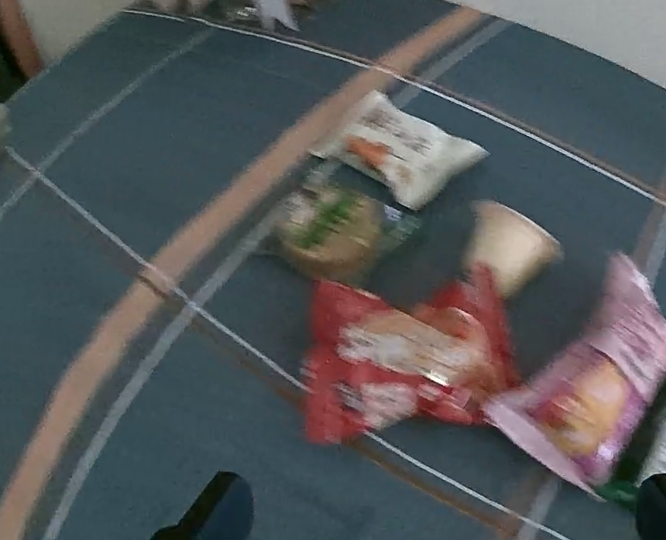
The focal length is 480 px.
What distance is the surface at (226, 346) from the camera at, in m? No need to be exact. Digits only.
0.24

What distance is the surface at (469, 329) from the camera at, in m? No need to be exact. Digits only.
0.19

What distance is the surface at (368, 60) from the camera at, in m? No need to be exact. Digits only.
0.36

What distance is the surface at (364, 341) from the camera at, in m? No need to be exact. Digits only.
0.19

